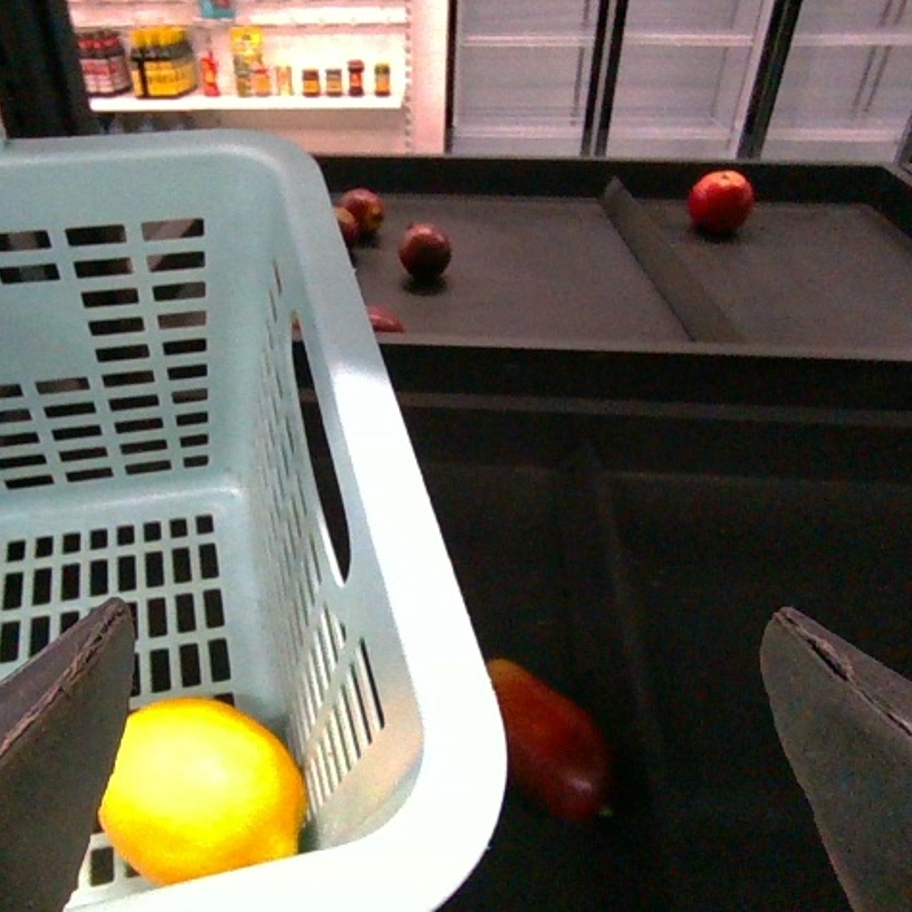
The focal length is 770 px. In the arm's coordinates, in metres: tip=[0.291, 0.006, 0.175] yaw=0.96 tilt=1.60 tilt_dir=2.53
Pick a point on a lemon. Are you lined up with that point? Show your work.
Lemon: at (200, 788)
Where the gripper would land if lowered straight down: (438, 909)
Offset right in the picture ≈ -0.076 m
Offset up in the picture ≈ 0.103 m
Picture right, in the arm's axes = (cos(yaw), sin(yaw)) = (cos(0.96), sin(0.96)) = (0.574, 0.819)
Picture up, in the arm's axes = (-sin(yaw), cos(yaw)) = (-0.819, 0.574)
Move = offset right * picture right + offset up * picture up = -0.076 * (0.574, 0.819) + 0.103 * (-0.819, 0.574) = (-0.128, -0.003) m
Target = tip + move = (0.291, 0.006) + (-0.128, -0.003) = (0.163, 0.003) m
Length of the move = sqrt((-0.128)^2 + (-0.003)^2) = 0.128 m
Lined up (within 0.02 m)? 0.128 >= 0.02, so no
